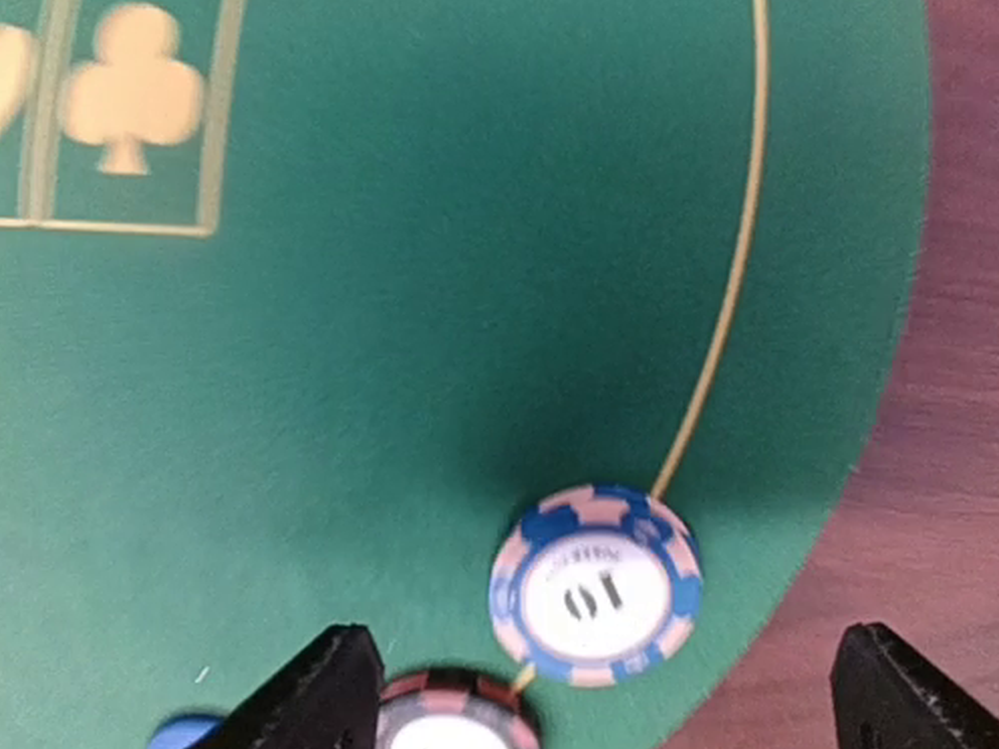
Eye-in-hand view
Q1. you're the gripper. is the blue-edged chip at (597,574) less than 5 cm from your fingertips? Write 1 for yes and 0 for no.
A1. 1

